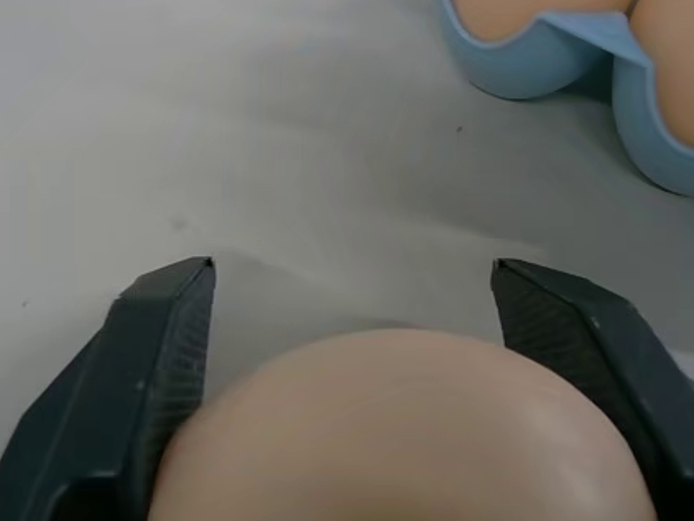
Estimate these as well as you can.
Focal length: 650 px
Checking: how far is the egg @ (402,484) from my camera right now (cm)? ~5.9 centimeters.
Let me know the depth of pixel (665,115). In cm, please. ~12.0 centimeters.
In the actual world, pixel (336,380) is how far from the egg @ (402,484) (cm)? ~1.2 centimeters.
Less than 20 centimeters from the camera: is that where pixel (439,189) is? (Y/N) Y.
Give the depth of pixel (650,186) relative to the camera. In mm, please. ~140 millimeters.
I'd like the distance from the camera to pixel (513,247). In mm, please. ~128 millimeters.
